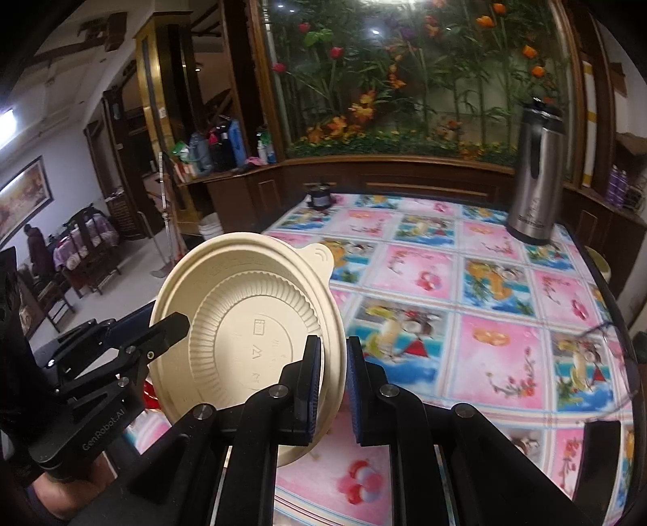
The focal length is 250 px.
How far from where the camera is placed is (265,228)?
0.618 metres

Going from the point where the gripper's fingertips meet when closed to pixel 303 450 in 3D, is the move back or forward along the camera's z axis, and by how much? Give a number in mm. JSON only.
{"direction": "back", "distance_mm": 27}

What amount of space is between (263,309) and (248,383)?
0.055 metres

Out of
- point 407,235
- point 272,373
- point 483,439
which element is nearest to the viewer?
point 483,439

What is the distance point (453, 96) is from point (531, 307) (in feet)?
3.984

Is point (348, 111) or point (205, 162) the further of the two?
point (205, 162)

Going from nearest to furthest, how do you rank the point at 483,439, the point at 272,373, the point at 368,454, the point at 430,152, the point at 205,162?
the point at 483,439 < the point at 272,373 < the point at 368,454 < the point at 430,152 < the point at 205,162

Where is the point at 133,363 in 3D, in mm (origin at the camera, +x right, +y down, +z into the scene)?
(-108, 47, 99)

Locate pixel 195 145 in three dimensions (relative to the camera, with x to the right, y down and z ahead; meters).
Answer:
(-1.022, -1.018, 1.494)

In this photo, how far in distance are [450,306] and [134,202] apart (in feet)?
13.135

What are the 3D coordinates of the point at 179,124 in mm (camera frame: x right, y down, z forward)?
(-1314, -1348, 1567)

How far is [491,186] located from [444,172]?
0.880ft

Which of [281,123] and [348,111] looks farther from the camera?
[281,123]

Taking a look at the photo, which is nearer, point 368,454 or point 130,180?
point 368,454

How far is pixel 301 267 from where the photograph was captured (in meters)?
0.129

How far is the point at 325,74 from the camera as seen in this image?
1.065m

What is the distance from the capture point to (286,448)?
0.105 meters

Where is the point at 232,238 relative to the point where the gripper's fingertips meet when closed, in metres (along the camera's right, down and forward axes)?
(-0.063, -0.062, 0.019)

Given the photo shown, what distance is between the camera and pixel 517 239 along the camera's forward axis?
0.435 m

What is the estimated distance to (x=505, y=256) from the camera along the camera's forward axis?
1.297ft

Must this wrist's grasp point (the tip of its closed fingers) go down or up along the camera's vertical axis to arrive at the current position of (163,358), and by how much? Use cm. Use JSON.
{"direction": "down", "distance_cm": 2.2}

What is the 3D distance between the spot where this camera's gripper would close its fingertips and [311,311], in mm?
32

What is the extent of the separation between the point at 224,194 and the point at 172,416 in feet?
5.784

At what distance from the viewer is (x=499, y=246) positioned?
1.388 feet

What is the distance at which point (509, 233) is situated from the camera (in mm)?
457

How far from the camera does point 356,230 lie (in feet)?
1.770

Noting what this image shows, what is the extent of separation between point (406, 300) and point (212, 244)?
11.07 inches
